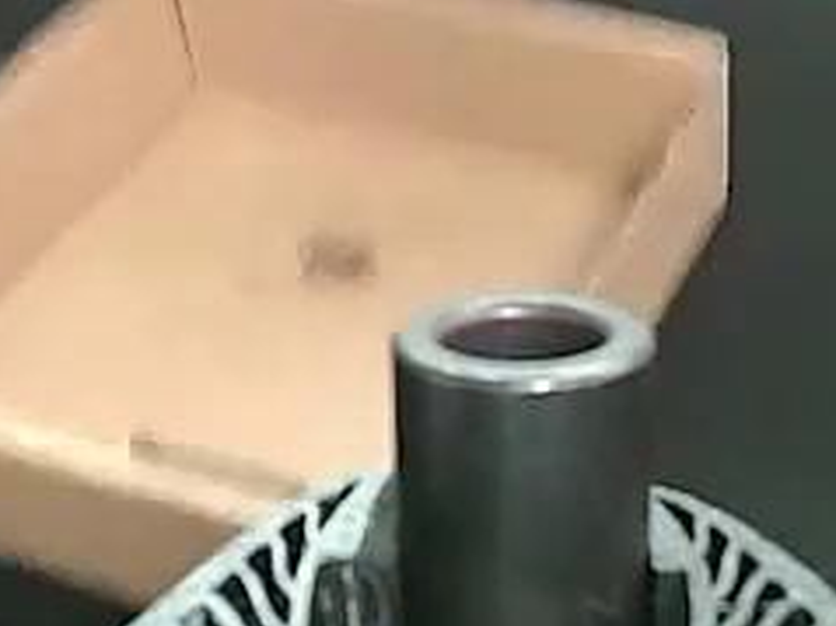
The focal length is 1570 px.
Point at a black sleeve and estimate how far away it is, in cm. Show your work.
Location: (519, 421)
Edges: (400, 561), (648, 561)
Size in pixels = 648 - 400 = 248 px
Actual size: about 1.9 cm
Distance = focal length * actual size / size in pixels = 1570 * 1.9 / 248 = 12.0 cm
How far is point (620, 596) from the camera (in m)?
0.12
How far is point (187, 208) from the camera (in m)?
0.39
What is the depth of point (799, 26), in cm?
44.4
